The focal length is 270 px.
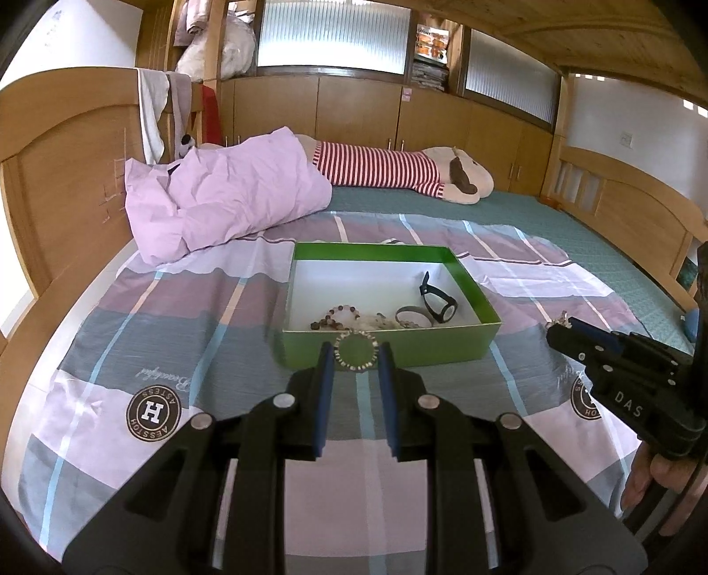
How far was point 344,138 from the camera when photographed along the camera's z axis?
1128 millimetres

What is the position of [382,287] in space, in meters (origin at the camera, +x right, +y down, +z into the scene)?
(0.050, 0.011, 0.471)

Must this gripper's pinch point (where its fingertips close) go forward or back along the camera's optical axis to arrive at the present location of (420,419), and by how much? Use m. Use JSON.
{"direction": "back", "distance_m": 0.059}

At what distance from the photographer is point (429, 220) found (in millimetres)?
746

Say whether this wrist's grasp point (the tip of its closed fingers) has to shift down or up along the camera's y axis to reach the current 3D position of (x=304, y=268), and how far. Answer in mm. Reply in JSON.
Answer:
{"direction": "up", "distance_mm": 57}

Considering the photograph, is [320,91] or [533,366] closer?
[533,366]

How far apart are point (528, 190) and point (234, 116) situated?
1.689 metres

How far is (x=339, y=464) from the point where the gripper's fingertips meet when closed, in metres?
0.174

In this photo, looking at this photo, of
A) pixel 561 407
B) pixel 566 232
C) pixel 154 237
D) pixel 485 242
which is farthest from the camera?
pixel 566 232

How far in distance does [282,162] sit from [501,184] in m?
1.274

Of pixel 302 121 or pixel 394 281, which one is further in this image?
pixel 302 121

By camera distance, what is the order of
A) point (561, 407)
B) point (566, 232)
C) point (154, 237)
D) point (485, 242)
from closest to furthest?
point (561, 407) < point (154, 237) < point (485, 242) < point (566, 232)

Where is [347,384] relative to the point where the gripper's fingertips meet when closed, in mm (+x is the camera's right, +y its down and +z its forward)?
(-8, 89, 180)

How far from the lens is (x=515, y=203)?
3.785ft

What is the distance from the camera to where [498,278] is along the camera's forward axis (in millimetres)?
542

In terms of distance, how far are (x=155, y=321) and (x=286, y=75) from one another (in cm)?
112.0

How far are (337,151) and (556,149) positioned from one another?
138.0cm

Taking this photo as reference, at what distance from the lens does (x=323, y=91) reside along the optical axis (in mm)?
985

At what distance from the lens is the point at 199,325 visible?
33.5 centimetres

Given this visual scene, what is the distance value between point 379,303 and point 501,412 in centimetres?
25.2

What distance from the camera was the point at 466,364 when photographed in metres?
0.347

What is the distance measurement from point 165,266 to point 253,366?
33.5 cm

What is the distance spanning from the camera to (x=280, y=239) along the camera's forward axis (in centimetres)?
59.8

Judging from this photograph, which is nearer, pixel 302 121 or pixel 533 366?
pixel 533 366

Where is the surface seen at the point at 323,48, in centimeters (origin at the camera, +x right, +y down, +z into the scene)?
(-14.1, -107.9, 91.2)

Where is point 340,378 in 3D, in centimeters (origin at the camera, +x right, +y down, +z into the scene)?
(-1.6, 11.8, 31.7)

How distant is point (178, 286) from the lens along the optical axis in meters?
0.421
